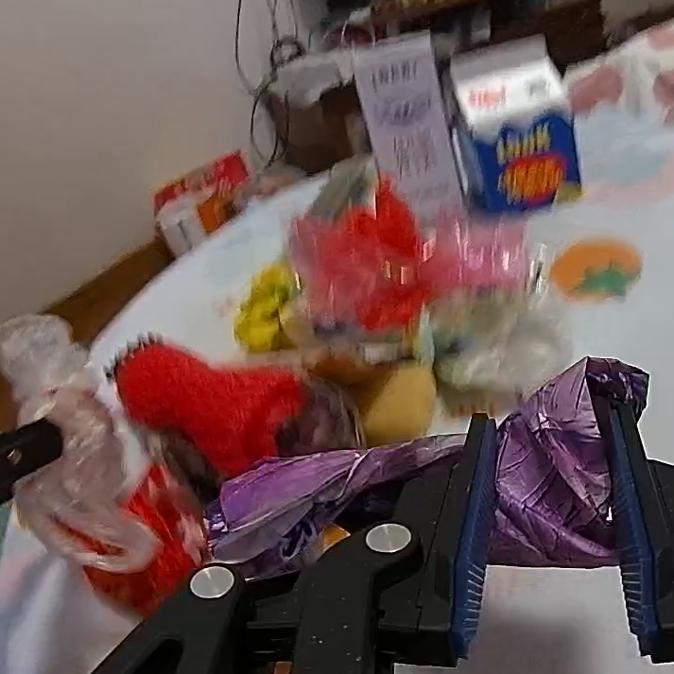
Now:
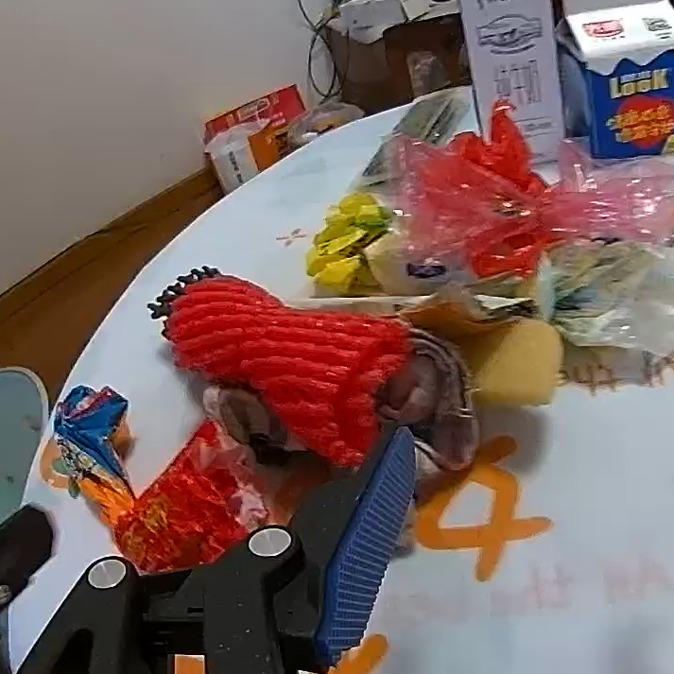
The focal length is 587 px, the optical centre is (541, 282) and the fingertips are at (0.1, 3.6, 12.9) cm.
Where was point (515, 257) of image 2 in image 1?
[399, 313]
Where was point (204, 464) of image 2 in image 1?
[153, 501]
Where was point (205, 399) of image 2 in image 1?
[151, 446]
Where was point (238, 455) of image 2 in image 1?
[180, 492]
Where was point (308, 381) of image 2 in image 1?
[223, 426]
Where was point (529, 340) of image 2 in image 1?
[407, 384]
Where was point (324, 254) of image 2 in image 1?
[248, 318]
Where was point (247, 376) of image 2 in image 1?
[180, 425]
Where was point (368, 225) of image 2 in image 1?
[285, 291]
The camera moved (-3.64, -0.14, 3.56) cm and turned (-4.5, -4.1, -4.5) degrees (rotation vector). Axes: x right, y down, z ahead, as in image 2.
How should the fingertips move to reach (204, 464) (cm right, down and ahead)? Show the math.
In image 1: (153, 501)
Lens distortion: too large to triangulate
Depth ~ 16.9 cm
Right of the camera ~ -11.5 cm
Down from the camera ~ 6.2 cm
From the fingertips = (right, down, depth) - fingertips = (-11.5, 6.2, 16.9) - (0.1, 3.6, 12.9) = (-11.6, 2.6, 4.0) cm
Is that point where the fingertips would close? no
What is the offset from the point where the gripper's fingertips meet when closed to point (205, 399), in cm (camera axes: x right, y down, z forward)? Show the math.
In image 1: (151, 446)
Lens distortion: too large to triangulate
Depth ~ 18.7 cm
Right of the camera ~ -12.4 cm
Down from the camera ~ 4.3 cm
From the fingertips = (right, down, depth) - fingertips = (-12.4, 4.3, 18.7) - (0.1, 3.6, 12.9) = (-12.5, 0.7, 5.8) cm
Is that point where the fingertips would close? no
